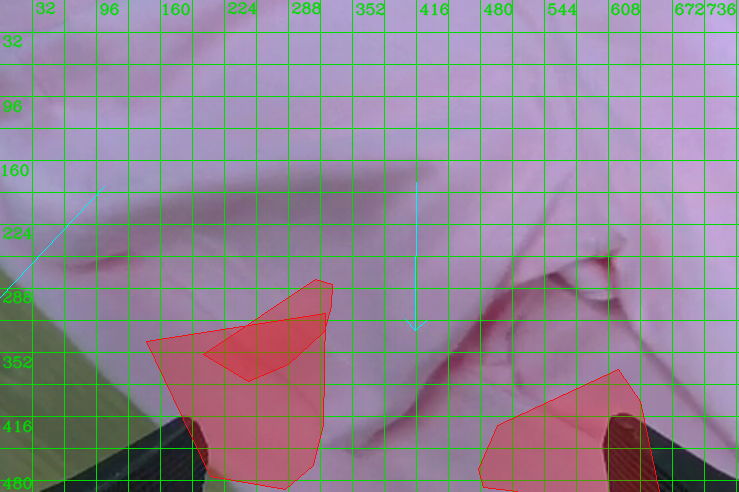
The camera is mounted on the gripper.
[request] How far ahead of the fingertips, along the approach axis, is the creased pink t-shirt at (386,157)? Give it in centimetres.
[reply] 10.4 centimetres
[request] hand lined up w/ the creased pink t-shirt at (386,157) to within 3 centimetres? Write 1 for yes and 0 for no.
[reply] 1
